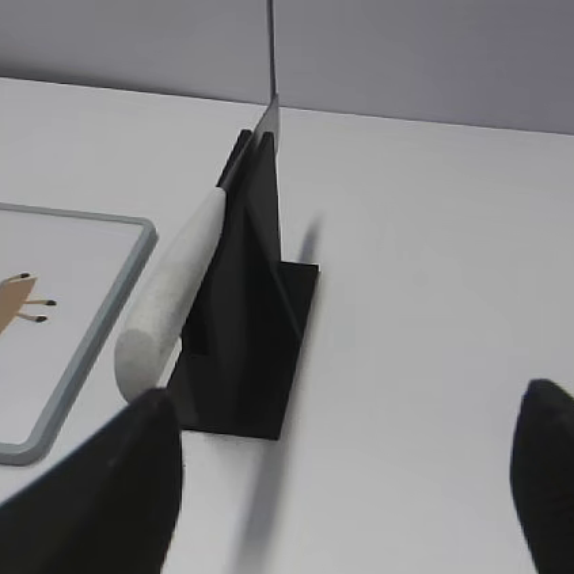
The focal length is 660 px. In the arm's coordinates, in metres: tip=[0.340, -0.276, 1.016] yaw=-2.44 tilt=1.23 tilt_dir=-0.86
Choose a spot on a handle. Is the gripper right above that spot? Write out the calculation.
Handle: at (158, 318)
Spot straight below the gripper: below the image
Gap right in the image ≈ -0.078 m
Gap up in the image ≈ 0.123 m
Image right, in the arm's axes = (cos(yaw), sin(yaw)) = (cos(-2.44), sin(-2.44)) = (-0.764, -0.645)
Image up, in the arm's axes = (-sin(yaw), cos(yaw)) = (0.645, -0.764)
Move = gap right * image right + gap up * image up = -0.078 * (-0.764, -0.645) + 0.123 * (0.645, -0.764) = (0.139, -0.044) m
New position = tip + move = (0.340, -0.276) + (0.139, -0.044) = (0.479, -0.320) m
Length of the move = sqrt(0.139^2 + (-0.044)^2) = 0.146 m
Lined up (within 0.02 m)? 0.146 >= 0.02, so no
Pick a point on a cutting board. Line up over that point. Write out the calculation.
Cutting board: at (27, 285)
Spot straight below the gripper: below the image
Gap right in the image ≈ -0.231 m
Gap up in the image ≈ 0.288 m
Image right, in the arm's axes = (cos(yaw), sin(yaw)) = (cos(-2.44), sin(-2.44)) = (-0.764, -0.645)
Image up, in the arm's axes = (-sin(yaw), cos(yaw)) = (0.645, -0.764)
Move = gap right * image right + gap up * image up = -0.231 * (-0.764, -0.645) + 0.288 * (0.645, -0.764) = (0.362, -0.071) m
New position = tip + move = (0.340, -0.276) + (0.362, -0.071) = (0.702, -0.347) m
Length of the move = sqrt(0.362^2 + (-0.071)^2) = 0.369 m
Lined up before moving (within 0.02 m)? 0.369 >= 0.02, so no
